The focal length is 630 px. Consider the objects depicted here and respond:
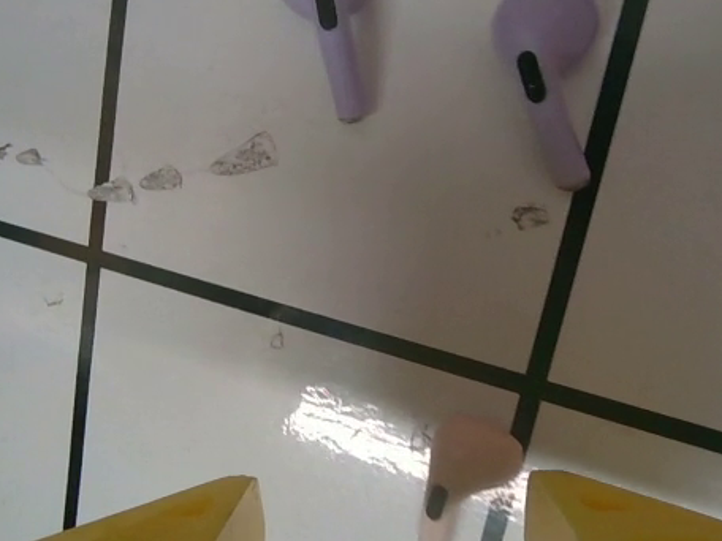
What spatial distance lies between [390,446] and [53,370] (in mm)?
86

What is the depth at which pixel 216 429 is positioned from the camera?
13.9 centimetres

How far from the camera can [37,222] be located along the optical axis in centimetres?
14.7

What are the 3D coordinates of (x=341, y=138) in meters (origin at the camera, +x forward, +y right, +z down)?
(0.119, -0.004, -0.025)

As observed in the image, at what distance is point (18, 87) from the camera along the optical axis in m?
0.143

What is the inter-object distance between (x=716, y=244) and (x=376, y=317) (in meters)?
0.061

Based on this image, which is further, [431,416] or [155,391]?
[155,391]

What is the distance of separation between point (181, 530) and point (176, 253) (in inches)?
2.90

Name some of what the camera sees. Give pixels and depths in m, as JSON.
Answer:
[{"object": "loose pink earbud", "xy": [464, 478], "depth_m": 0.113}]

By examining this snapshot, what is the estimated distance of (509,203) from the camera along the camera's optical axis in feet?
0.362

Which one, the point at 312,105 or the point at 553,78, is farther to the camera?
the point at 312,105

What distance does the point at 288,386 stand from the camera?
0.429 feet

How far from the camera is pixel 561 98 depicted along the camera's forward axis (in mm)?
98

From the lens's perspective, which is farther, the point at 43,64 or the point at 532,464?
the point at 43,64

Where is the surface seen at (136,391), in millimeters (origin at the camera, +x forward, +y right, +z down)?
(145, -51, 28)

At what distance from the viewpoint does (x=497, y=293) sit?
0.113m

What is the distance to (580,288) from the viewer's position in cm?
10.8
